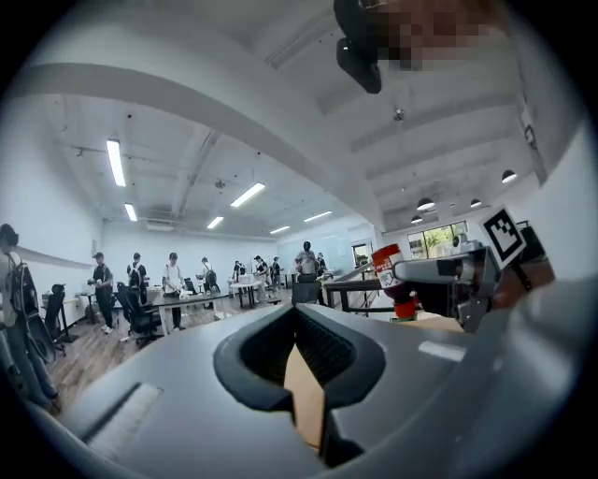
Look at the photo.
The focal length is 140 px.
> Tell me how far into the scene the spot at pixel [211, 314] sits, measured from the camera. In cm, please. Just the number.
344.8
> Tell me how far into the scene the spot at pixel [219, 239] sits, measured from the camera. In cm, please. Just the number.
600.3
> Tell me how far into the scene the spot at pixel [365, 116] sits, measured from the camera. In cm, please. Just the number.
222.9
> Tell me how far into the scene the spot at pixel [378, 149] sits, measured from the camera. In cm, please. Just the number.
318.6
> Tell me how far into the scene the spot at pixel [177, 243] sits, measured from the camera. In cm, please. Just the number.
457.7
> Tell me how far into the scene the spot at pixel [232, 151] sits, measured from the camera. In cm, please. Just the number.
265.9
